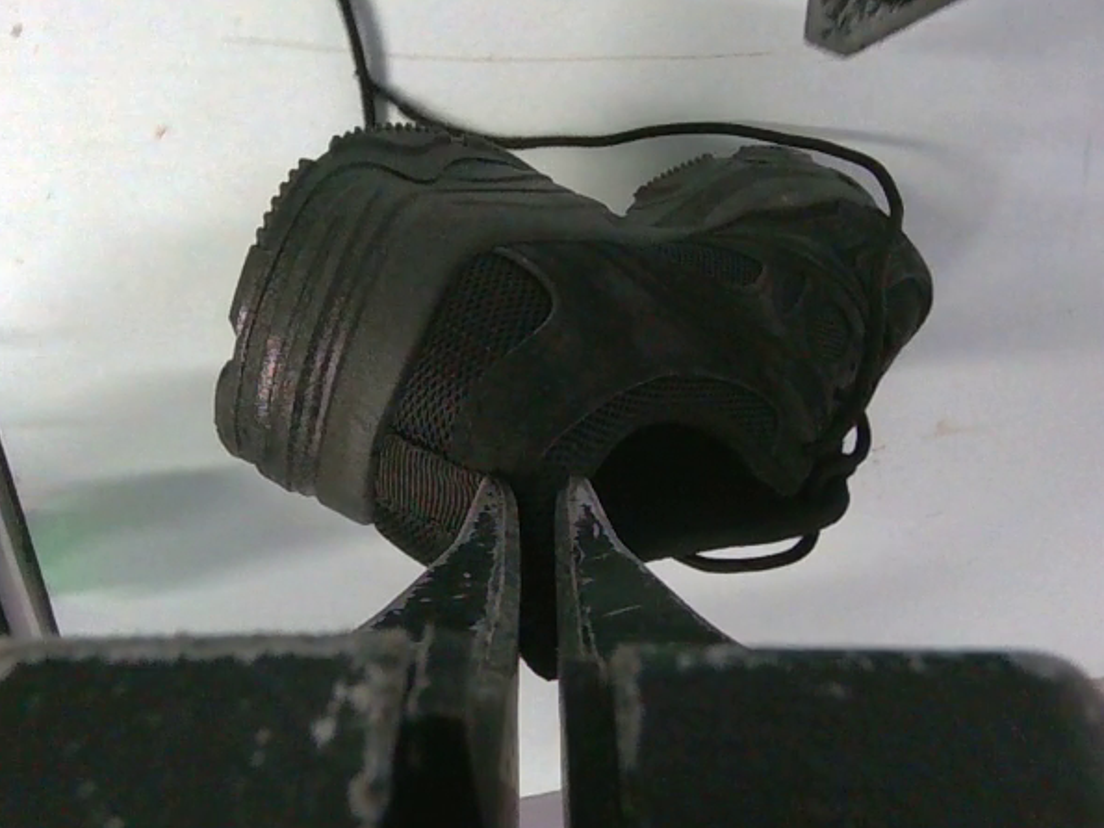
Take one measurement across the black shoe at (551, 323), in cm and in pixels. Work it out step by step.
True size ~ 15.7 cm
Edges: (319, 158), (830, 522)
Size in the image = sqrt((830 - 319)**2 + (522 - 158)**2) = 627 px
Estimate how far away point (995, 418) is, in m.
0.434
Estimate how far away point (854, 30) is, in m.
0.179
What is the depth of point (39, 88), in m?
0.242
